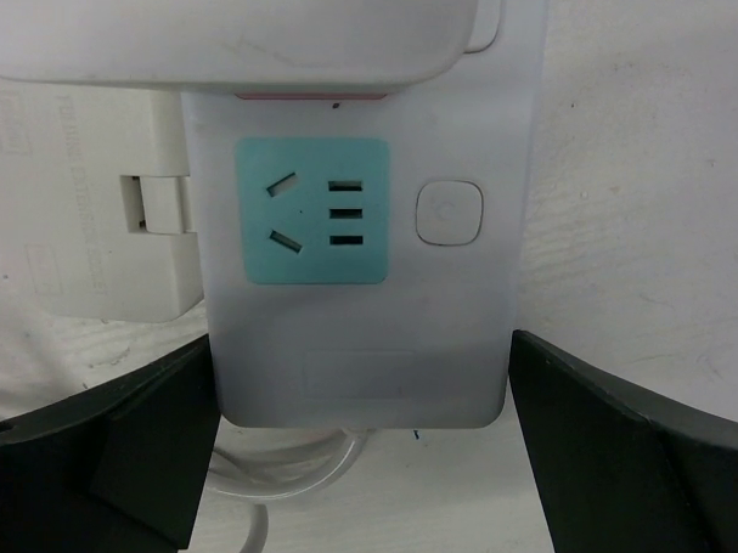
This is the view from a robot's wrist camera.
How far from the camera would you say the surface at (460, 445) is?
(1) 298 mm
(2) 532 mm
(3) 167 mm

3

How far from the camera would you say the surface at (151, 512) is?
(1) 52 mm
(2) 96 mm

2

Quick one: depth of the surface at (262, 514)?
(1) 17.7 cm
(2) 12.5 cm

1

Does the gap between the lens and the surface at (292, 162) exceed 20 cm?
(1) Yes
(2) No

2

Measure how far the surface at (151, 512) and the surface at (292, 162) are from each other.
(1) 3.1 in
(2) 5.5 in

1

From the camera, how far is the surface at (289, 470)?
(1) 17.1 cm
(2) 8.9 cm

1

